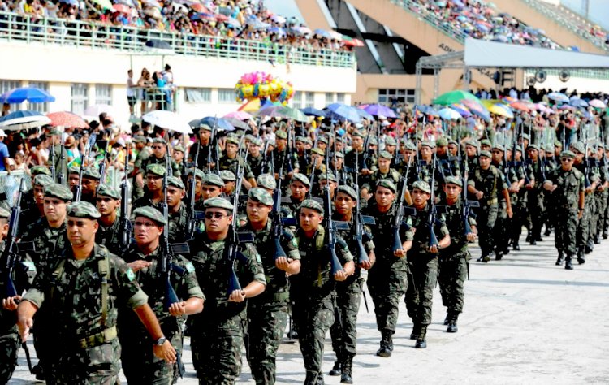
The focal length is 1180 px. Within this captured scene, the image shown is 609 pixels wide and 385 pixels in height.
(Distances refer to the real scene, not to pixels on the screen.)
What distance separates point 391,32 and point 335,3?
351cm

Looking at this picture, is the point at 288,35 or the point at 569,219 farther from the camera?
the point at 288,35

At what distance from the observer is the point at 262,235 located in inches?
379

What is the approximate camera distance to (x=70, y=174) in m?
12.2

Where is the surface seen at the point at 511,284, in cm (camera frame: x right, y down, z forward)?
(295, 131, 1681)

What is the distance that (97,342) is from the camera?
7109 mm

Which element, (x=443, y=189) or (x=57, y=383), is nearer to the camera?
(x=57, y=383)

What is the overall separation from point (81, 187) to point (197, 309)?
376 cm

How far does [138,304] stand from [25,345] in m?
2.75

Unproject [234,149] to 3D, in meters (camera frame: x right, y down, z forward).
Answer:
(-1.02, -0.63, 17.19)

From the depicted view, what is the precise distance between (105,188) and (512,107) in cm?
3289

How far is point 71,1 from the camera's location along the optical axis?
27.3m

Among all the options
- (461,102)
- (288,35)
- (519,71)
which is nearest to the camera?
(461,102)

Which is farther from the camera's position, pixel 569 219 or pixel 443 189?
pixel 569 219

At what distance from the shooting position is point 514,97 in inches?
1709

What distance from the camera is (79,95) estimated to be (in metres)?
29.2

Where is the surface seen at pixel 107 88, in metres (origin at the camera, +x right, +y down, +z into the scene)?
(-5.04, -2.65, 30.20)

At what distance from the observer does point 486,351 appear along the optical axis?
12.1 metres

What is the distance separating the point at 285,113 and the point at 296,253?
15786 mm

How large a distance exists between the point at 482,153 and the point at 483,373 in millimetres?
7920

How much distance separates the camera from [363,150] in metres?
20.7

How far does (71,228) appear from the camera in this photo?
7.07 m

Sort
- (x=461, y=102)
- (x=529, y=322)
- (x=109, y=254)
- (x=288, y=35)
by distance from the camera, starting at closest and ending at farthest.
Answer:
(x=109, y=254), (x=529, y=322), (x=461, y=102), (x=288, y=35)
